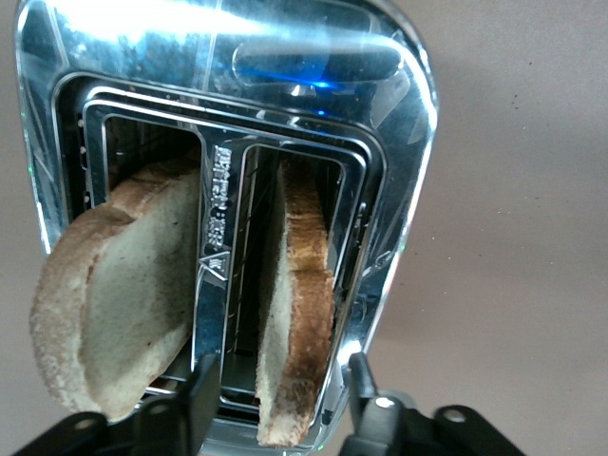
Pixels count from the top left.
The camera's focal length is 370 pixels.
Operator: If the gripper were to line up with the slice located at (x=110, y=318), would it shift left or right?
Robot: From what I can see, left.
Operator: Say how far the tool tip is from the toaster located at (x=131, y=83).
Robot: The fingertips are 12.9 centimeters from the toaster located at (x=131, y=83).
